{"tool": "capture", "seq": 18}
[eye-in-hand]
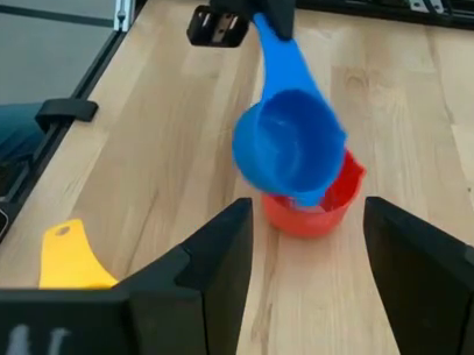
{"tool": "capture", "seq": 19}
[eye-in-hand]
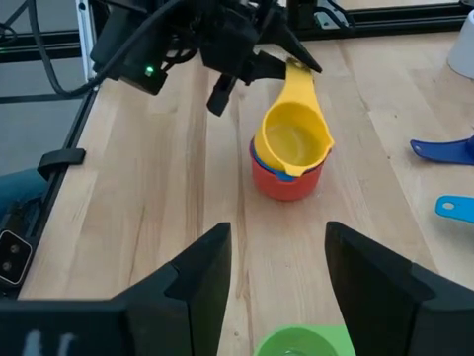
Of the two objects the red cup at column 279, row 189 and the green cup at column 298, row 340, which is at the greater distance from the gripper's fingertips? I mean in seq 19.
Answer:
The red cup
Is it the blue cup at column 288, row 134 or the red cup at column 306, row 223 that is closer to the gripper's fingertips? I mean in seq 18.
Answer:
The blue cup
